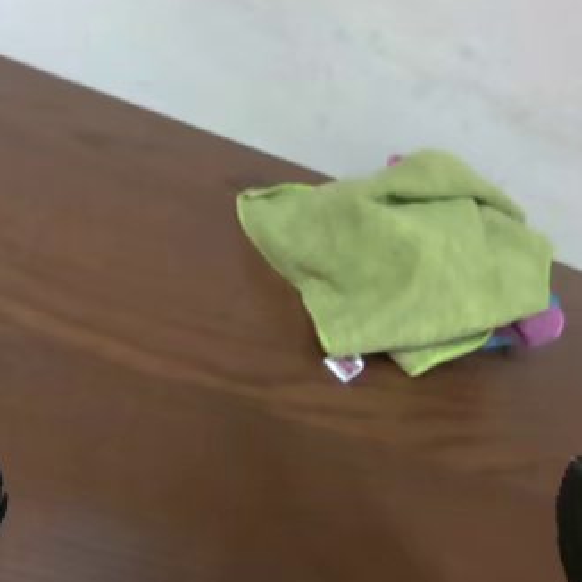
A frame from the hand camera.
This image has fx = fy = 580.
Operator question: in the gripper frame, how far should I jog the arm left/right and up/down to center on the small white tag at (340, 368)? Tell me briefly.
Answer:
Go 40mm right and 141mm down.
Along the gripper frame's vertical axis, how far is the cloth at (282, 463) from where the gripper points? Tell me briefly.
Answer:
You'd move 145mm down.
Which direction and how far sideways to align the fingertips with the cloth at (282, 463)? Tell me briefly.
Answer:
My estimate is 2mm right.
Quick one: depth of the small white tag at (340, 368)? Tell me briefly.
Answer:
I'd say 388mm.
